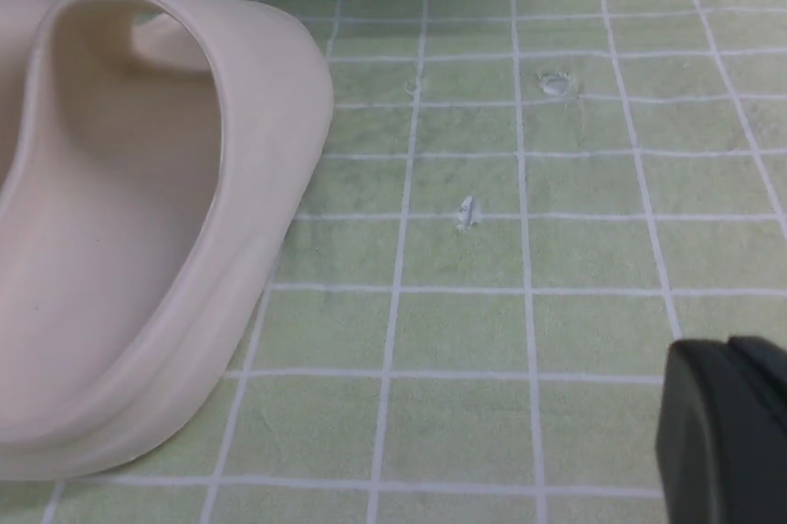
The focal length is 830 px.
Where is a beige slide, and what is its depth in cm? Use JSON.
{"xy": [88, 330], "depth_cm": 28.6}
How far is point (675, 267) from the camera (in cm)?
30.5
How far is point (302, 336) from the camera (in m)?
0.30
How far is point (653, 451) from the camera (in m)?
0.25
